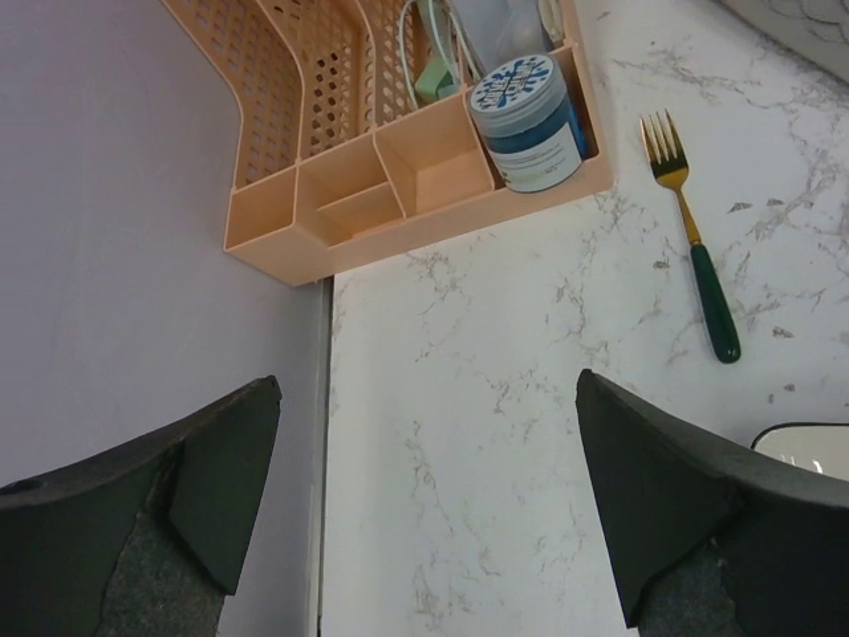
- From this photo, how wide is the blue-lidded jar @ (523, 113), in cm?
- ~6.0 cm.
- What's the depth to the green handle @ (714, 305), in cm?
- ~32.7 cm.
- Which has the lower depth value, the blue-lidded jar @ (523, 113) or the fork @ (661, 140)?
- The blue-lidded jar.
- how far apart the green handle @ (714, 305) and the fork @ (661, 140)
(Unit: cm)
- ~14.1 cm.
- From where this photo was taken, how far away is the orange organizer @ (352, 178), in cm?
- ~46.1 cm.
